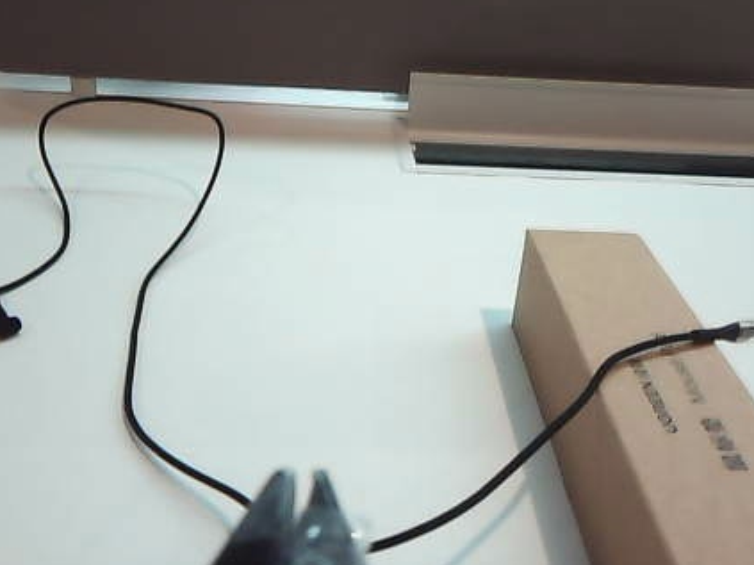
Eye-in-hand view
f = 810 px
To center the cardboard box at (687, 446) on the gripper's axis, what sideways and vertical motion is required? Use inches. 4.8 inches to the right; 6.2 inches down
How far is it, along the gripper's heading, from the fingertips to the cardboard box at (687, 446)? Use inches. 6.1 inches
